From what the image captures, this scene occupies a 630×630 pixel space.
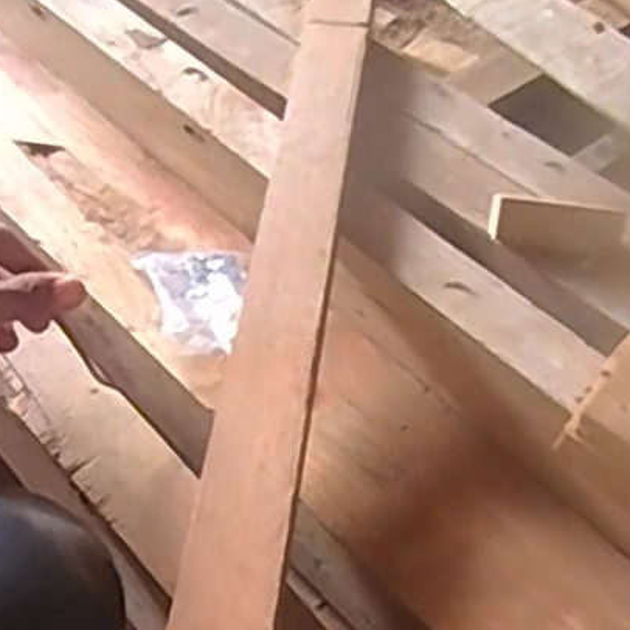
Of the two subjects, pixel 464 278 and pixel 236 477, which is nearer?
pixel 236 477

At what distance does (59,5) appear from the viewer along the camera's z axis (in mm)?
804

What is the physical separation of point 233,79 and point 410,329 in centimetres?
26.4

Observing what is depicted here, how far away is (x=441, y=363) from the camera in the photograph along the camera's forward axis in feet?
2.045

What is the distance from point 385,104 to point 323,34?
0.260 feet

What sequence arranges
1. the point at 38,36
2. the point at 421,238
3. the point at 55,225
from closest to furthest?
1. the point at 421,238
2. the point at 55,225
3. the point at 38,36

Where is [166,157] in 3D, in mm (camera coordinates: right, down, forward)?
(-118, -126, 793)

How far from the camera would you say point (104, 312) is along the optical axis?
661mm

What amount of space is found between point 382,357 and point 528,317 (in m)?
0.113

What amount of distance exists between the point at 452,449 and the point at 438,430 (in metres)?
0.024

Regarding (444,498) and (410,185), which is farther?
(410,185)

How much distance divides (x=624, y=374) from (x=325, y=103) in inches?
11.28

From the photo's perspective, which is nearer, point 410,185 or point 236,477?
point 236,477

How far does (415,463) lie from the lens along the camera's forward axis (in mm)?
609

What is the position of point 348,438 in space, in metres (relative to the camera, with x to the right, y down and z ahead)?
(0.021, 0.077, 0.617)

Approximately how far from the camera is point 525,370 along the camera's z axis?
589 millimetres

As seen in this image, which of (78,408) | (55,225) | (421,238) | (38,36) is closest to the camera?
(78,408)

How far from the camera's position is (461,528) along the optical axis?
0.572 meters

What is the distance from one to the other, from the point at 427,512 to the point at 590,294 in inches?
6.94

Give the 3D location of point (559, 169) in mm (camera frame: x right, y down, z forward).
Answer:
(176, -104, 699)

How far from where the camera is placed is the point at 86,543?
44.7 centimetres

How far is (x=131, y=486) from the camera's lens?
0.536 metres

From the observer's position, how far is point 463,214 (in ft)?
2.171
